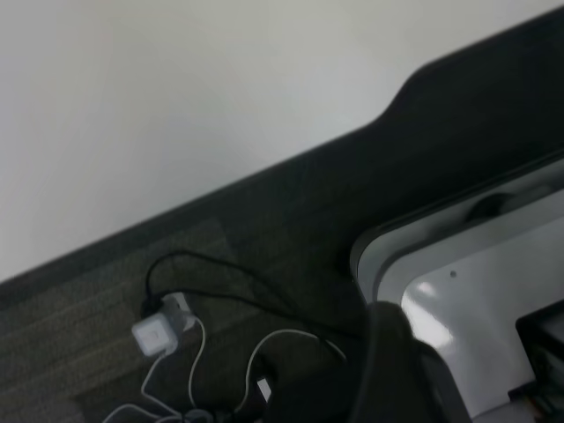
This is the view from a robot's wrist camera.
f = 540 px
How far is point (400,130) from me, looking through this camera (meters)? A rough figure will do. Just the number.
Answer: 1.4
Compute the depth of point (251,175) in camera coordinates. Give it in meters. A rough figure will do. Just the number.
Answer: 0.4
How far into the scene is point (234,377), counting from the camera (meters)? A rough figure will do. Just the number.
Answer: 1.5
